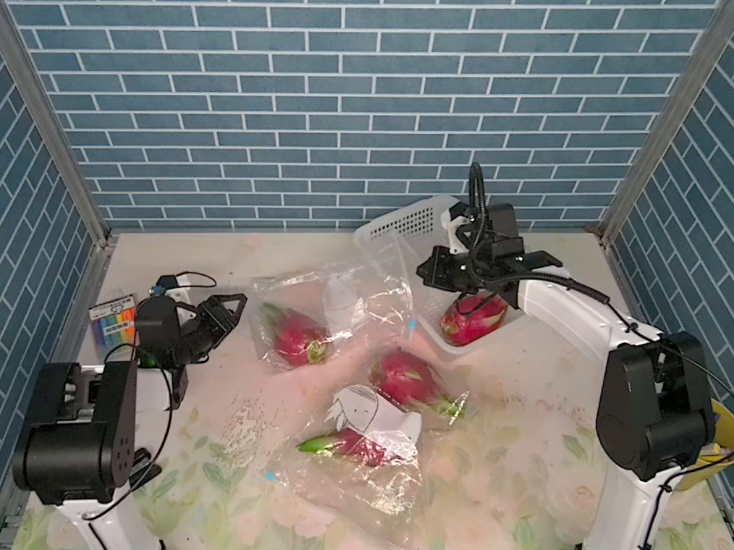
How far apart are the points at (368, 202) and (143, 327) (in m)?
0.621
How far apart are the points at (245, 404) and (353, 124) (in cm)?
57.3
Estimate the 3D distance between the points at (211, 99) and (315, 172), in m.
0.257
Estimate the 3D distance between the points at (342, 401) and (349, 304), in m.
0.200
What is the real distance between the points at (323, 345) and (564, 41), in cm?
67.6
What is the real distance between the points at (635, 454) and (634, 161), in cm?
81.4
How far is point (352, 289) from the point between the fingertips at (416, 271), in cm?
13.8
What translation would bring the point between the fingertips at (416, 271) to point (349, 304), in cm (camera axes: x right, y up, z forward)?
-11.8, -6.1, 5.7
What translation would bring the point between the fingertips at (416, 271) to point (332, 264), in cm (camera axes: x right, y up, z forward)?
-15.1, 1.5, 6.1
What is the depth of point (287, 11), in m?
0.887
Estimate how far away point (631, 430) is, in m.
0.516
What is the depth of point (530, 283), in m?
0.671
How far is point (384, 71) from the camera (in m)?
0.963
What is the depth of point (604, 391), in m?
0.545
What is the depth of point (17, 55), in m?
0.913
